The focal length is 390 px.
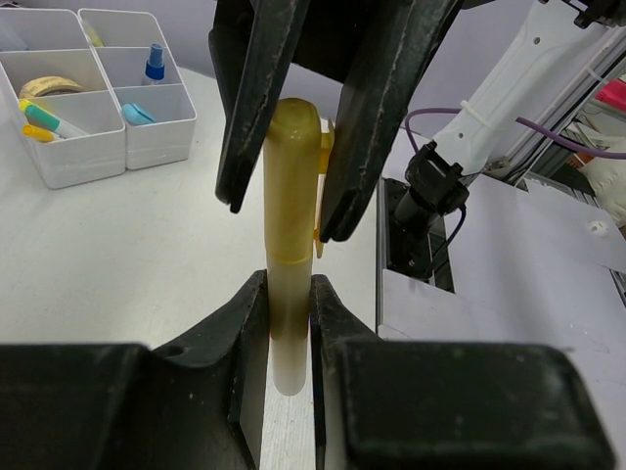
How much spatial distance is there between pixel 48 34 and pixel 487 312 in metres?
0.68

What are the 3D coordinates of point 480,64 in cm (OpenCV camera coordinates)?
(32.0, -31.8, 69.5)

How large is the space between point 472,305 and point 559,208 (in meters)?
0.44

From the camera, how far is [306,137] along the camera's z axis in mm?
91

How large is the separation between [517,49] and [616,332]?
518mm

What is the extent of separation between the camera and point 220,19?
11.9 cm

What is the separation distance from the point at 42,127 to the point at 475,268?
0.61m

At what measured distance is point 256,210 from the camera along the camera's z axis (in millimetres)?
536

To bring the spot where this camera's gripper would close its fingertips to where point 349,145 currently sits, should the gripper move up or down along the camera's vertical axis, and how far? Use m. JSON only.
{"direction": "up", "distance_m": 0.035}

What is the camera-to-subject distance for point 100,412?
3.1 centimetres

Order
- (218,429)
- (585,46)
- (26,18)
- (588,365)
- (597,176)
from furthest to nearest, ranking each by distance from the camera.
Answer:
(597,176) > (588,365) > (26,18) > (585,46) > (218,429)

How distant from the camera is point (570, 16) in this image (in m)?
0.35

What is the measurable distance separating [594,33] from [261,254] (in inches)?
16.12

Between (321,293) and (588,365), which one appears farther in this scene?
(588,365)

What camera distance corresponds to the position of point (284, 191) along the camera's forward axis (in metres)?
0.10

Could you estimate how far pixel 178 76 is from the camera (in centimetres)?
50.6

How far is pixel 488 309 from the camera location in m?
0.57

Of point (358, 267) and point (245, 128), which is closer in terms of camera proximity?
point (245, 128)

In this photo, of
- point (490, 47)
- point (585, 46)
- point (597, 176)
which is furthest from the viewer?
point (597, 176)

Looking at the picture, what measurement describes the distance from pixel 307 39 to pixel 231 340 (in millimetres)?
96

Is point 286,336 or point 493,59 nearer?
point 286,336

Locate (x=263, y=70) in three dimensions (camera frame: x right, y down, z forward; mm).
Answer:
(-8, -31, 71)

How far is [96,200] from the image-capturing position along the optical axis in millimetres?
460

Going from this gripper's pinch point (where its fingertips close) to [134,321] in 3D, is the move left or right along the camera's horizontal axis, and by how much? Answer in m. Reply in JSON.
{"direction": "left", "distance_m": 0.167}

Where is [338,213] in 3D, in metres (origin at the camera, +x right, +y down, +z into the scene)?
(0.006, -0.005, 0.072)

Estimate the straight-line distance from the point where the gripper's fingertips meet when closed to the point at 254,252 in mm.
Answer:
345

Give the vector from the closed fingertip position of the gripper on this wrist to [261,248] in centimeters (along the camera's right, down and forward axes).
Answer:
(-5.1, -0.4, 34.7)
